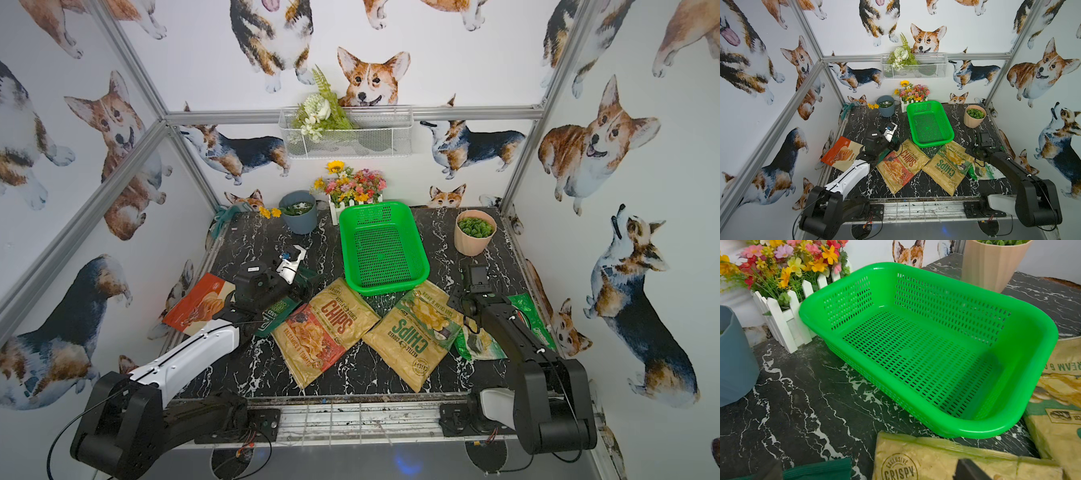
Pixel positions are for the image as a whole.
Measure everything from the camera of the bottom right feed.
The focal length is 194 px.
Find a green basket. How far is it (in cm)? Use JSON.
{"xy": [975, 428], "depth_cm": 19.2}
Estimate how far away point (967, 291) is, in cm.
36.7
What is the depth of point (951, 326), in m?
0.418
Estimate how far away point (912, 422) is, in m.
0.303
